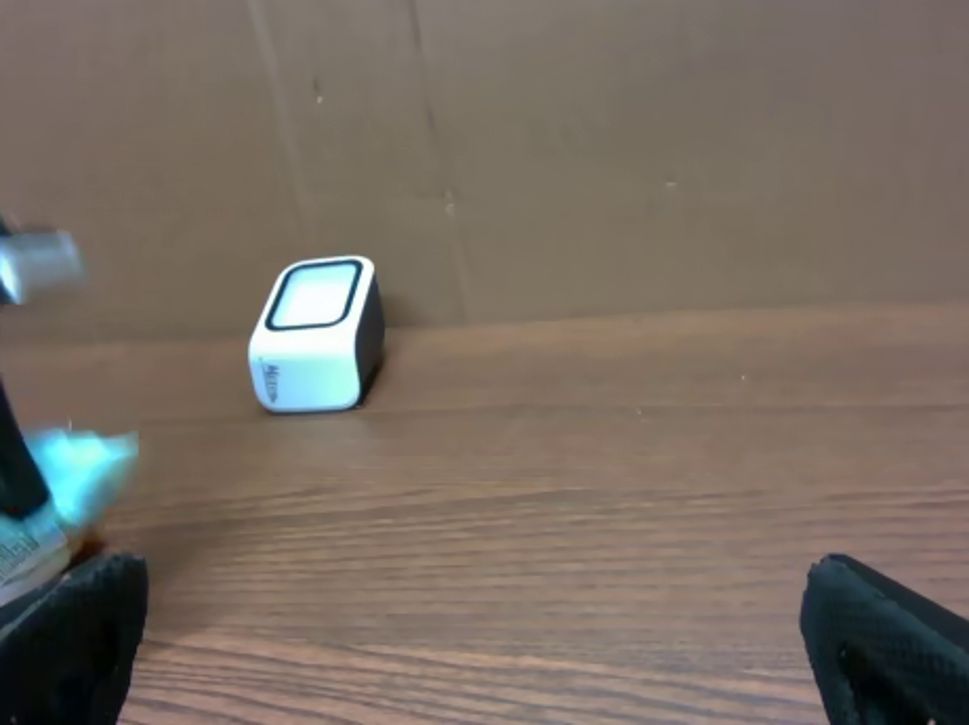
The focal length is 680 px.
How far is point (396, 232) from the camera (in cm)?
64.5
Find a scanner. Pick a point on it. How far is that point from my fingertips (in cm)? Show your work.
Where the fingertips would meet: at (467, 594), depth ~ 9.5 cm
Scanner: at (316, 335), depth ~ 52.8 cm
Forward = object depth - fingertip depth = 52.8 - 9.5 = 43.3 cm
Right of the fingertips ~ -11.8 cm
Down from the fingertips ~ -4.1 cm
Total distance = sqrt(forward**2 + right**2 + down**2) = sqrt(43.3**2 + (-11.8)**2 + (-4.1)**2) = 45.1 cm
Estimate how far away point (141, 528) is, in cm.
43.6
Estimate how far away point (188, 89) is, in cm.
63.0
